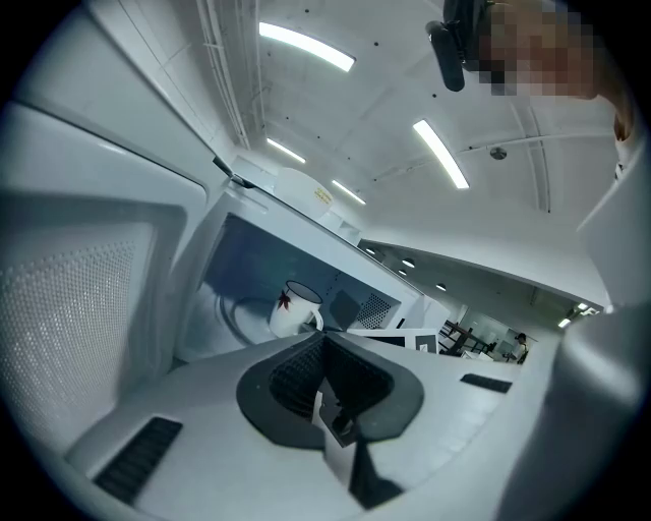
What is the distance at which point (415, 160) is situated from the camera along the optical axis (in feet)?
9.16

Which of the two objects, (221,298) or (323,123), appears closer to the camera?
(221,298)

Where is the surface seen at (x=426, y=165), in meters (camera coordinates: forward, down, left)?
(2.679, -2.003, -2.200)

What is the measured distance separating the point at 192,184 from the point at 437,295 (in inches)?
246.23

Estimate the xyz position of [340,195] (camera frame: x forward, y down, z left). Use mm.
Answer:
(5236, -2204, -543)

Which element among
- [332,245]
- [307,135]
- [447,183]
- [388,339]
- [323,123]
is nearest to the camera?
[388,339]

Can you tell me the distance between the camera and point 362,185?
16.244 ft

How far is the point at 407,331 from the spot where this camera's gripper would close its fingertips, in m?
0.06

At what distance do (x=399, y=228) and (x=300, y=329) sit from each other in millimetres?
4549

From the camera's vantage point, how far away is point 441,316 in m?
0.25

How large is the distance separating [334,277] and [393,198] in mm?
5179

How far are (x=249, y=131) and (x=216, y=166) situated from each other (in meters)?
5.70

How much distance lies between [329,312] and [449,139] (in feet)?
10.88

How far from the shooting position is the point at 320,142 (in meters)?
3.93

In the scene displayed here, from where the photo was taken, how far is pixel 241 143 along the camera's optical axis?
158.85 inches

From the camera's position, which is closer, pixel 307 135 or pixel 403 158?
pixel 403 158

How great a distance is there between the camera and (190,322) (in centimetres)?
17.3

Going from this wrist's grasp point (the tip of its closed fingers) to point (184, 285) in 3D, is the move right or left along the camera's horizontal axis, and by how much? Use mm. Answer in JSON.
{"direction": "left", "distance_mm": 134}

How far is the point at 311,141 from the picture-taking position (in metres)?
4.05

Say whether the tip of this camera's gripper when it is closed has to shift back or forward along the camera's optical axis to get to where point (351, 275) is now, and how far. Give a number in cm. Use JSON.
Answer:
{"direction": "forward", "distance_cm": 7.9}

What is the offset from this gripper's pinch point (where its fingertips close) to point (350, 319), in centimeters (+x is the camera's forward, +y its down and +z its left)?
(21.2, 8.2, -4.8)

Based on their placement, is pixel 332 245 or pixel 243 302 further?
pixel 243 302

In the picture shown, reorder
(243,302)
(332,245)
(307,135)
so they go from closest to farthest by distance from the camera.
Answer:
(332,245) < (243,302) < (307,135)

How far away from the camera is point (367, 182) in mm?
4652

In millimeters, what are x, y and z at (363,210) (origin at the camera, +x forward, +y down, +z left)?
(5443, -1758, -1425)

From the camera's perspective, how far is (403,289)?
23.0 cm

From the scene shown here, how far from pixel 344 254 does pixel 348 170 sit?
17.461 ft
